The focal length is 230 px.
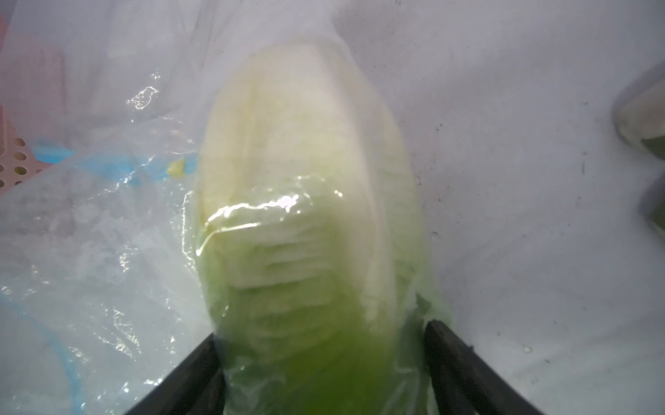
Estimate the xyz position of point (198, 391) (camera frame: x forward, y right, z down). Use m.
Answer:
(0.072, -0.040, 0.054)

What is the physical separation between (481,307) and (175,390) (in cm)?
13.3

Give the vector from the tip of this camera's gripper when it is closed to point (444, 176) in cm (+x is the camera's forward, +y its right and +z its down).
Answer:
(3.2, 6.3, -6.4)

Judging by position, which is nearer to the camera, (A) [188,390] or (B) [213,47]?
(A) [188,390]

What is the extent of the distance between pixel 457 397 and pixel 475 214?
0.08 meters

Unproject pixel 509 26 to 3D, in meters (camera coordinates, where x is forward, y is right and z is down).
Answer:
(0.119, 0.093, -0.085)

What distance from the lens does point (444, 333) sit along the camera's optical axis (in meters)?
0.08

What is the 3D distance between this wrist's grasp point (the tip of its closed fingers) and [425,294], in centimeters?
6.0

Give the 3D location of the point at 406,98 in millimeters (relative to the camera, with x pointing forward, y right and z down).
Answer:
(136, 45, -57)

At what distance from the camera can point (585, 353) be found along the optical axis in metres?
0.10

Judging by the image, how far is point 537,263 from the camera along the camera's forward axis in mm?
112

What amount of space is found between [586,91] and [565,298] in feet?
0.29

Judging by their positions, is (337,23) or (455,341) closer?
(455,341)

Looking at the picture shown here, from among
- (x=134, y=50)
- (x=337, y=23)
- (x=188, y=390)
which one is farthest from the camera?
(x=134, y=50)

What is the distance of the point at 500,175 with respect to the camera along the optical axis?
118 millimetres

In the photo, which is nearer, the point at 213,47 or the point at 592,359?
the point at 592,359

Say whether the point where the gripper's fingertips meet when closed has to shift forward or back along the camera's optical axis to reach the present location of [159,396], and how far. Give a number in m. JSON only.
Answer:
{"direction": "back", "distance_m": 0.034}

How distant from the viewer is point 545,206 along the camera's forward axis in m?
0.11

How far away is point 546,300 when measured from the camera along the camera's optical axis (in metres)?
0.11

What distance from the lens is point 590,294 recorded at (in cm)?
10.4

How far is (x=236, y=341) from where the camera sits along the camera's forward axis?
0.279 ft

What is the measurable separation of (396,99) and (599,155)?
0.314 ft

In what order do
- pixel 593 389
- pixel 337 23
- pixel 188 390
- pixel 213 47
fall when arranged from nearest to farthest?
pixel 188 390 → pixel 593 389 → pixel 337 23 → pixel 213 47

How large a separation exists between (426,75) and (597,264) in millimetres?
117

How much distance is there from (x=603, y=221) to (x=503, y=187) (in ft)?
0.13

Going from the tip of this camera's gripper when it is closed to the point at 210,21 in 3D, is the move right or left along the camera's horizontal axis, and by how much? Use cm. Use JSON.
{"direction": "left", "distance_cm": 10.0}

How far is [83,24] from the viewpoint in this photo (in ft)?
0.93
